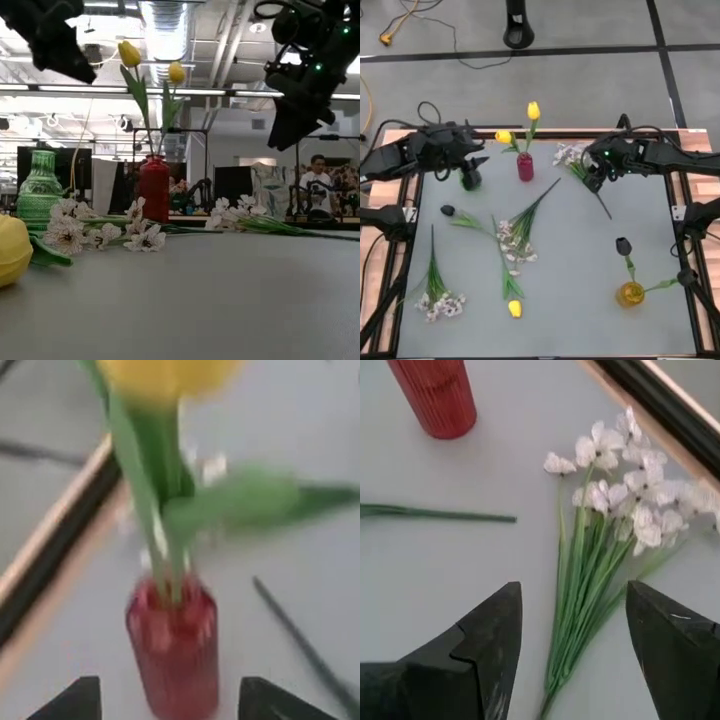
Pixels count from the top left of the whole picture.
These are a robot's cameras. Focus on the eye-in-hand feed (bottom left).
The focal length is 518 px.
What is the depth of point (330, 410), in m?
0.524
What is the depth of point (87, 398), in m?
2.087
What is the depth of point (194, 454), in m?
0.518
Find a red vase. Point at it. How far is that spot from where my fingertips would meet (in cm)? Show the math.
Where the fingertips would meet: pixel (171, 704), depth ≈ 11.0 cm
Red vase: pixel (176, 647), depth ≈ 27.0 cm
Forward = object depth − fingertip depth = 27.0 − 11.0 = 16.0 cm
Right of the fingertips ≈ 1.7 cm
Down from the fingertips ≈ -0.1 cm
Distance = √(forward² + right² + down²) = √(16.0² + 1.7² + (-0.1)²) = 16.1 cm
